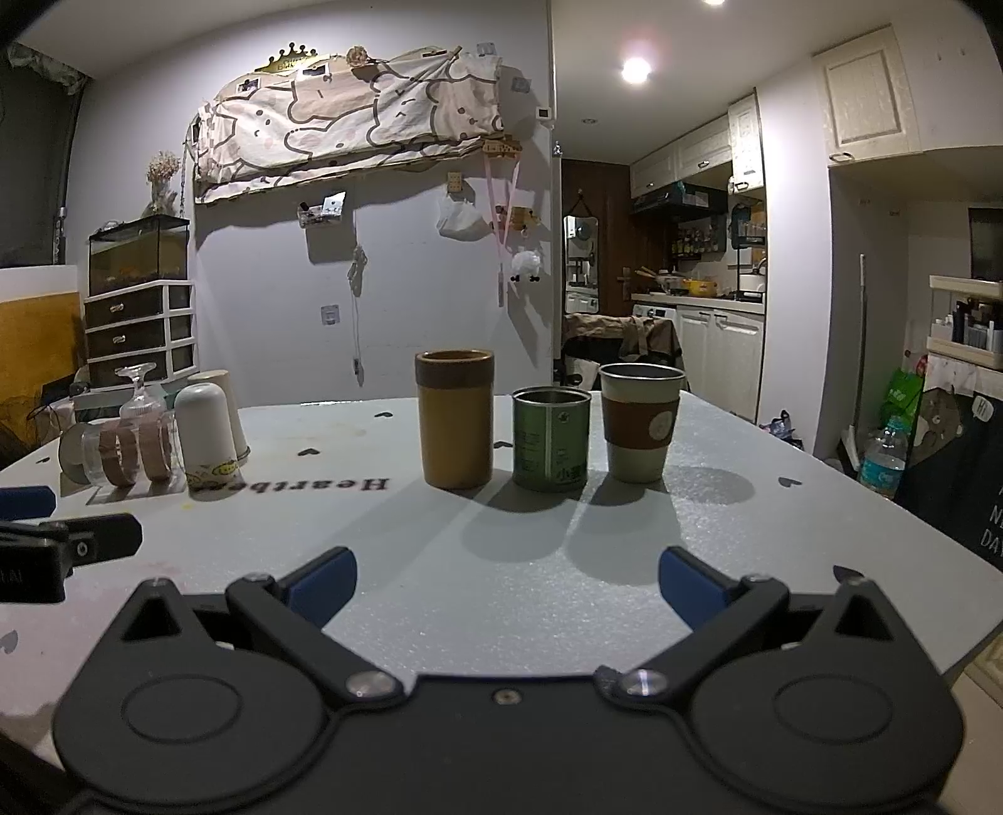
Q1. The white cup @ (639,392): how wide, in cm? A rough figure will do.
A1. It's about 7 cm across.

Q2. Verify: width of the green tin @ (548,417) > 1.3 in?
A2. yes

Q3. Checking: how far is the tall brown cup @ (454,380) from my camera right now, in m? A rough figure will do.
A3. It's 0.39 m away.

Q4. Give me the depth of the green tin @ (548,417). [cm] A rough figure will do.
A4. I'd estimate 40 cm.

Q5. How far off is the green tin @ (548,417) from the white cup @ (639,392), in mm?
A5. Best guess: 84 mm.

